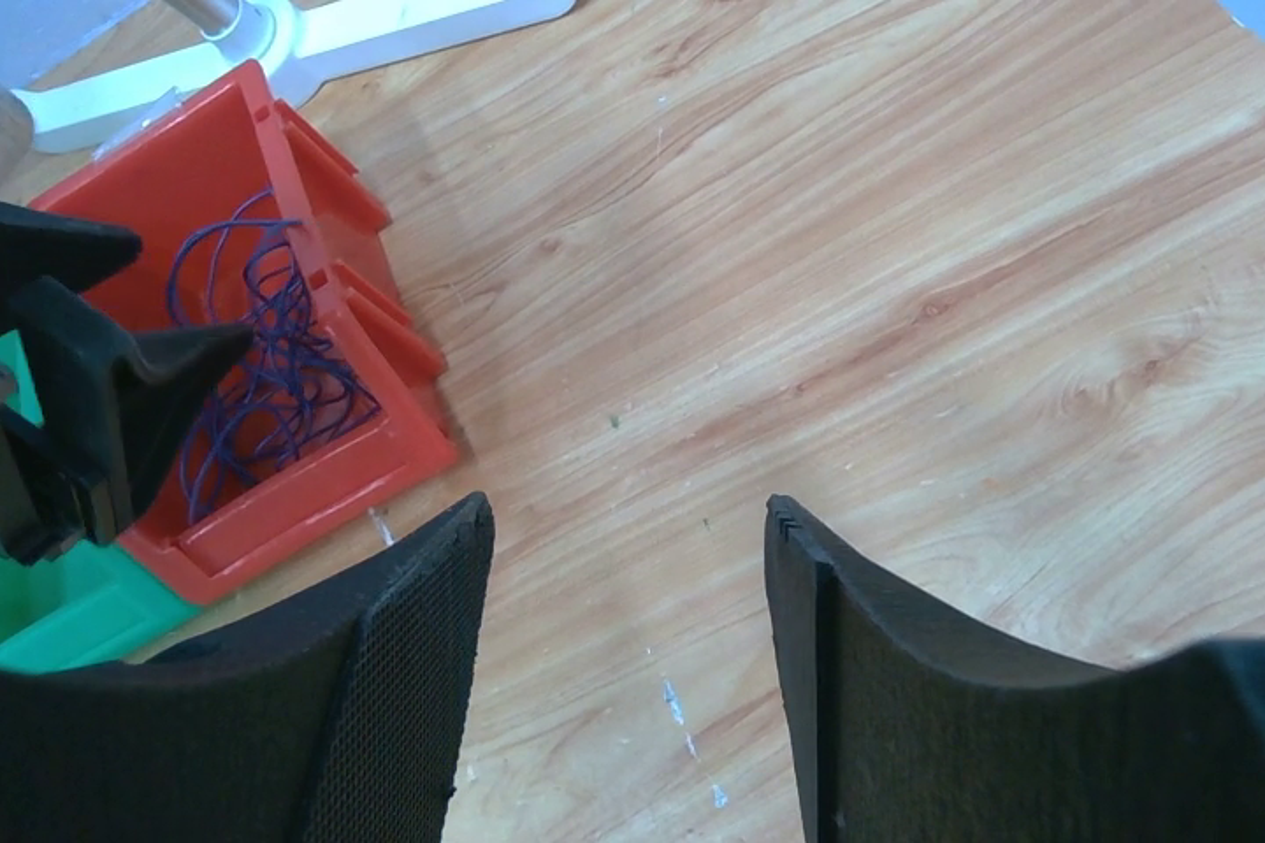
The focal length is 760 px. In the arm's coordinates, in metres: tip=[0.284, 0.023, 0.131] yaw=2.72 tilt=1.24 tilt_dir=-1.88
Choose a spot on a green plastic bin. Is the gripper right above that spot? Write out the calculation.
Green plastic bin: at (55, 615)
Going straight down, the gripper lands at: (751, 593)
Gap right in the image ≈ -0.259 m
Gap up in the image ≈ -0.006 m
Image right, in the arm's axes = (cos(yaw), sin(yaw)) = (cos(2.72), sin(2.72)) = (-0.912, 0.409)
Image up, in the arm's axes = (-sin(yaw), cos(yaw)) = (-0.409, -0.912)
Move = gap right × image right + gap up × image up = -0.259 × (-0.912, 0.409) + (-0.006) × (-0.409, -0.912) = (0.239, -0.100) m
New position = tip + move = (0.284, 0.023) + (0.239, -0.100) = (0.523, -0.077) m
Distance to move = √(0.239² + (-0.100)²) = 0.259 m
Lined up (within 0.02 m)? 0.259 ≥ 0.02, so no
